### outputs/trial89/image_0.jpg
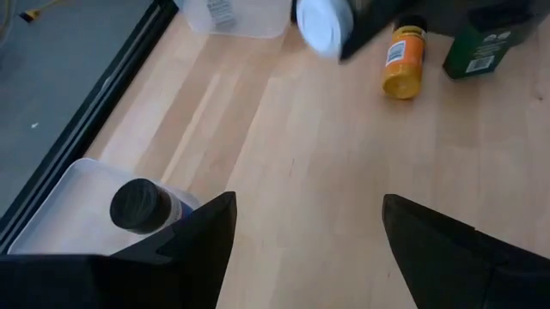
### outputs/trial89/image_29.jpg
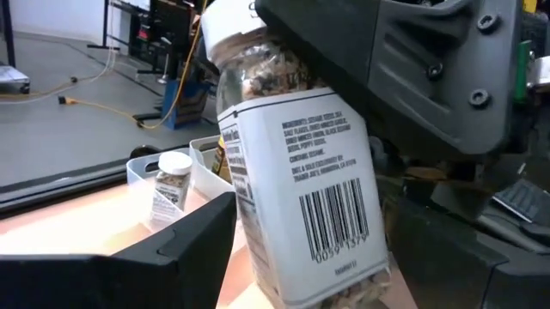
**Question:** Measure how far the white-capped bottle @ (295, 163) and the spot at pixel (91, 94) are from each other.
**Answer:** about 400.4 cm

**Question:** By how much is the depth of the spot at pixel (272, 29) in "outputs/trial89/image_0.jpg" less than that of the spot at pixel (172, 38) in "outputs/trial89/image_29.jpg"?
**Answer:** 198.8 cm

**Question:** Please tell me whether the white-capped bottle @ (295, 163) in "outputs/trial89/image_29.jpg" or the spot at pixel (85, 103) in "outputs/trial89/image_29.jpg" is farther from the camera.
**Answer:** the spot at pixel (85, 103) in "outputs/trial89/image_29.jpg"

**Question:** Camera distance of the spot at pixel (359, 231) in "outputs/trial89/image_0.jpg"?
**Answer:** about 30.4 cm

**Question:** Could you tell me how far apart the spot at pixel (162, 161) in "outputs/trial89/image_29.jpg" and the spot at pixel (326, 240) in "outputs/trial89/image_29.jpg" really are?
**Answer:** about 36.8 cm

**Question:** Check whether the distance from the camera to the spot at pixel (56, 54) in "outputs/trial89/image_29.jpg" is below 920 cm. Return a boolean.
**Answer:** true

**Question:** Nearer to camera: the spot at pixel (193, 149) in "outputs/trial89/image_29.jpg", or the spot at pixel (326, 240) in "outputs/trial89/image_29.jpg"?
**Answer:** the spot at pixel (326, 240) in "outputs/trial89/image_29.jpg"

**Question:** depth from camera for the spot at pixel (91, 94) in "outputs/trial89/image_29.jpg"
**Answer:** about 331.0 cm

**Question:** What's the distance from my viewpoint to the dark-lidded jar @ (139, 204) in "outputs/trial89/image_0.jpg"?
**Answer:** about 23.2 cm

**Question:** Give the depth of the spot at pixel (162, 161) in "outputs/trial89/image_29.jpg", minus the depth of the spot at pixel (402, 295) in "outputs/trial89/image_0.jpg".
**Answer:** 13.0 cm

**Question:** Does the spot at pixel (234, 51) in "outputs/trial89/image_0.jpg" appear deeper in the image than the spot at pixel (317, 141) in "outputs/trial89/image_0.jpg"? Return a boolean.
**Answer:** true

